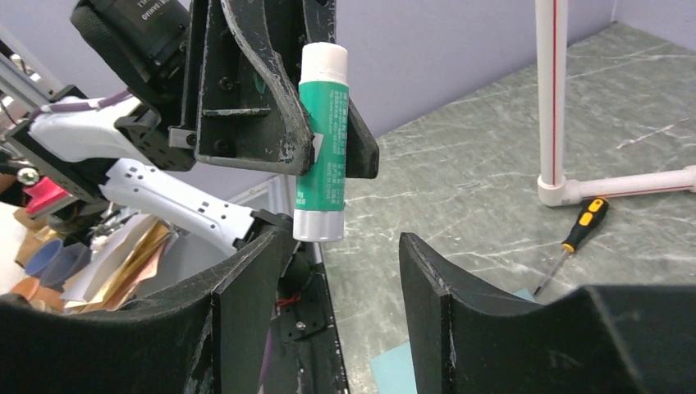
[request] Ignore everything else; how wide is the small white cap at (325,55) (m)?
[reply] about 0.017 metres
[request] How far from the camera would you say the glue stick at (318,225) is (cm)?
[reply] about 12.9 centimetres
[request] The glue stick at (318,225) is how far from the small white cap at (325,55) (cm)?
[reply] about 6.2 centimetres
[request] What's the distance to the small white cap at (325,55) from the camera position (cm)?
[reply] about 13.0 centimetres
